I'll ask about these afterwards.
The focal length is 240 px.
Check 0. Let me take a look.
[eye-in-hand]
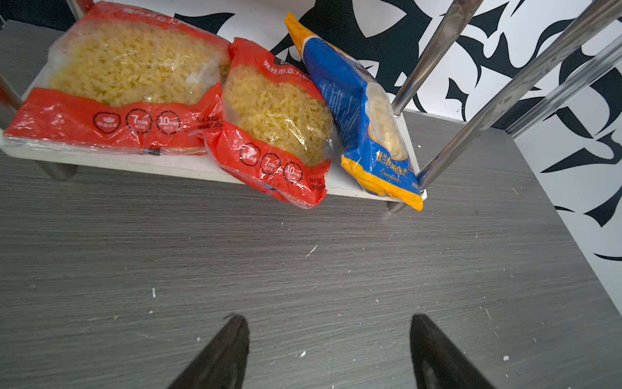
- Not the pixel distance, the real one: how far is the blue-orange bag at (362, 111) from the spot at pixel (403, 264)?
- Just about 24.1 cm.
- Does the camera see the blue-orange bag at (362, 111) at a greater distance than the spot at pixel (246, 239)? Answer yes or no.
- no
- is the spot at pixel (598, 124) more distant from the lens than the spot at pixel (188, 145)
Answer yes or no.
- yes
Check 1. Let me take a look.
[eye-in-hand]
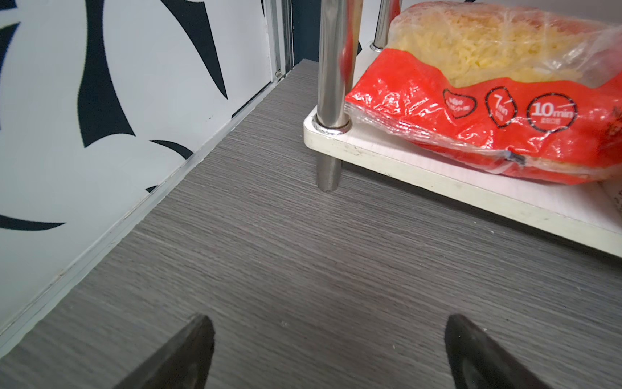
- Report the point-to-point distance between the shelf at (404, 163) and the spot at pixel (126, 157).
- Estimated: 27.1 cm.
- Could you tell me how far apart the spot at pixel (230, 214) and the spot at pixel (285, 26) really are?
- Roughly 34.0 cm in a straight line.
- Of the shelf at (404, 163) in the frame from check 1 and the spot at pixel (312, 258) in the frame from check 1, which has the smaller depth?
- The shelf at (404, 163) in the frame from check 1.
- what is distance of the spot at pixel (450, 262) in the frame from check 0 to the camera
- Around 41.2 cm.
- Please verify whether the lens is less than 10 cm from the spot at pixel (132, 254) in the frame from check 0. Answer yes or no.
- no
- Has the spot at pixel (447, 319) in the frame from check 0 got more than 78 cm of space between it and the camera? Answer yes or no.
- no
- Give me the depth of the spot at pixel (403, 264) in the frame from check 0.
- 38.2 cm from the camera.
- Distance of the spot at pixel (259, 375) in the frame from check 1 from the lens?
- About 14.4 cm.
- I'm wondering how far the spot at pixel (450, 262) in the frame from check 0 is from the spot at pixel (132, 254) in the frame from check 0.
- I'd say 46.5 cm.
